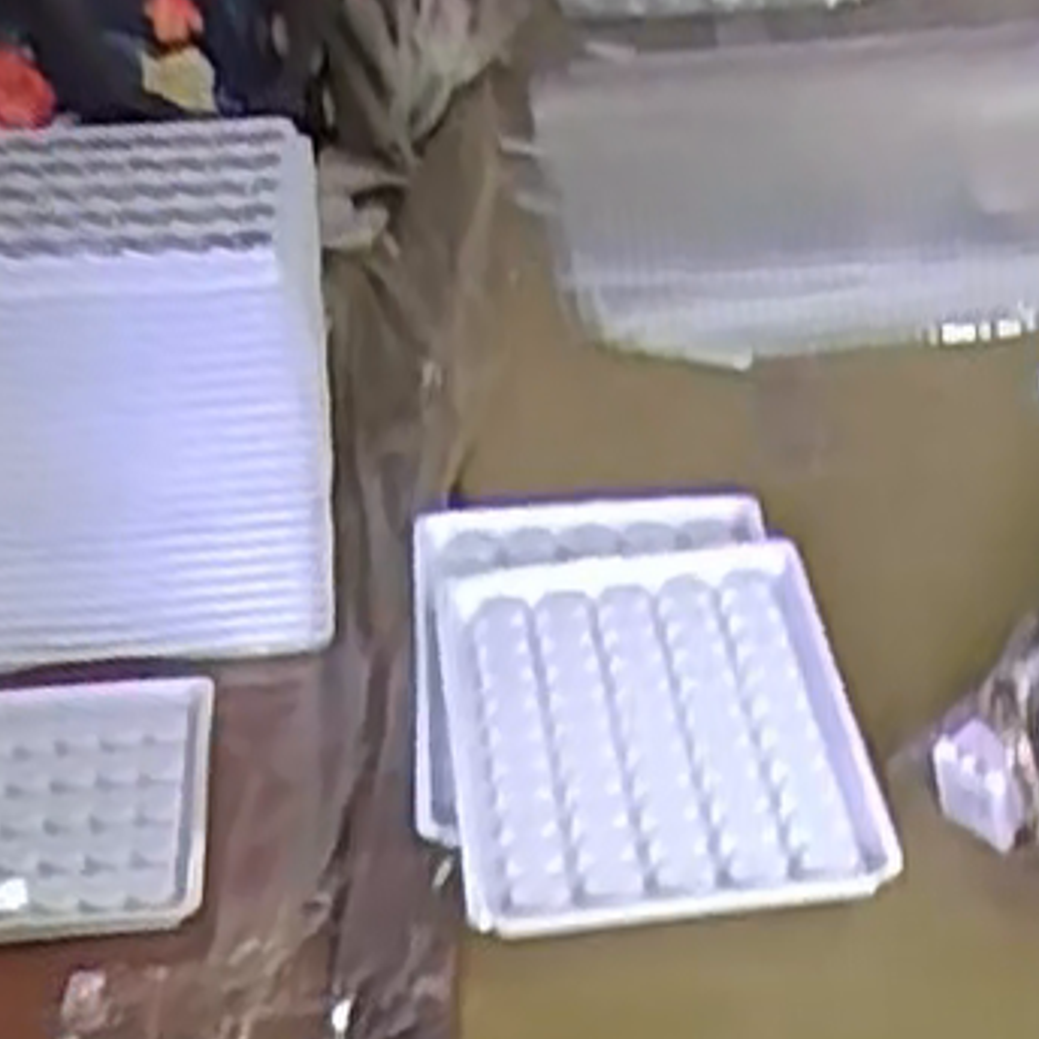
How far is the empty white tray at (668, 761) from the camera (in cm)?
50.7
